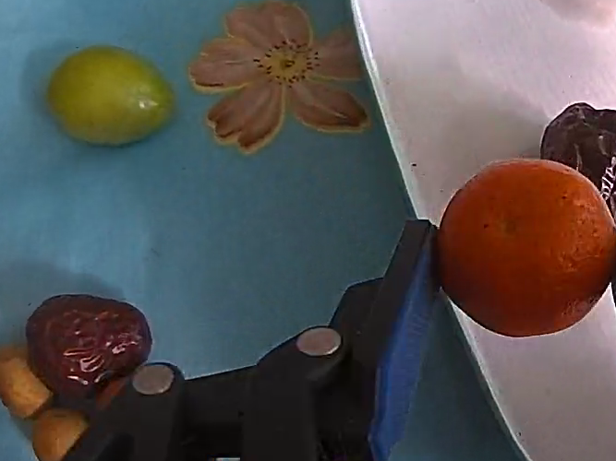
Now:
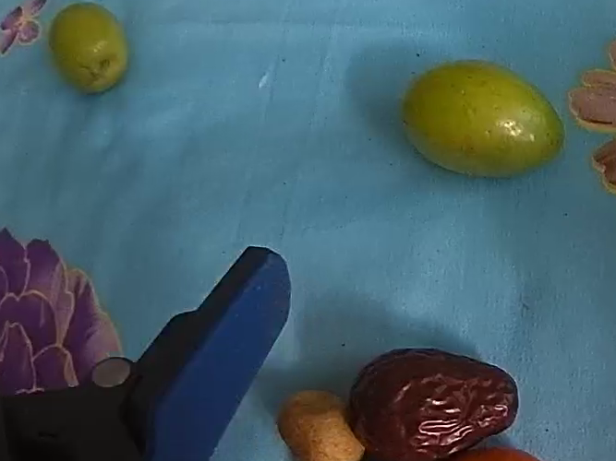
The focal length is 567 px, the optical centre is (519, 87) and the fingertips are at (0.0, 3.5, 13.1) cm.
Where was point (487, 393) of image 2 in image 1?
[115, 323]
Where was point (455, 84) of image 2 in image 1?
[82, 68]
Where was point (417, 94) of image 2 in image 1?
[55, 81]
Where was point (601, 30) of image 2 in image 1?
[221, 4]
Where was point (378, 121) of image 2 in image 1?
[43, 112]
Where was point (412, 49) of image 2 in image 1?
[71, 46]
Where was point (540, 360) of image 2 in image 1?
[169, 295]
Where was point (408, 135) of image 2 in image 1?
[57, 119]
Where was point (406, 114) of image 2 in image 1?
[50, 101]
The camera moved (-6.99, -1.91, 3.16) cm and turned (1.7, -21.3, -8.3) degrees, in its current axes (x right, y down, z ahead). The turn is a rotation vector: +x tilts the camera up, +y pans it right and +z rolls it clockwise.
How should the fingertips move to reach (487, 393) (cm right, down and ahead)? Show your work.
Same point in image 1: (115, 323)
Lens distortion: too large to triangulate
Estimated depth ≈ 13.6 cm
Right of the camera ≈ -0.9 cm
Down from the camera ≈ 8.2 cm
Offset = (right, down, depth) - fingertips = (-0.9, 8.2, 13.6) - (0.0, 3.5, 13.1) = (-0.9, 4.7, 0.5) cm
Between the fingers? no
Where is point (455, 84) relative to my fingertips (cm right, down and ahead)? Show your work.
Same point in image 1: (82, 68)
Lens distortion: too large to triangulate
Estimated depth ≈ 17.8 cm
Right of the camera = (x - centre x) · depth / focal length = (455 - 519) · 17.8 / 567 = -2.0 cm
Down from the camera = (y - centre y) · depth / focal length = (84 - 87) · 17.8 / 567 = -0.1 cm
Offset = (right, down, depth) - fingertips = (-2.0, -0.1, 17.8) - (0.0, 3.5, 13.1) = (-2.0, -3.6, 4.7) cm
Between the fingers? no
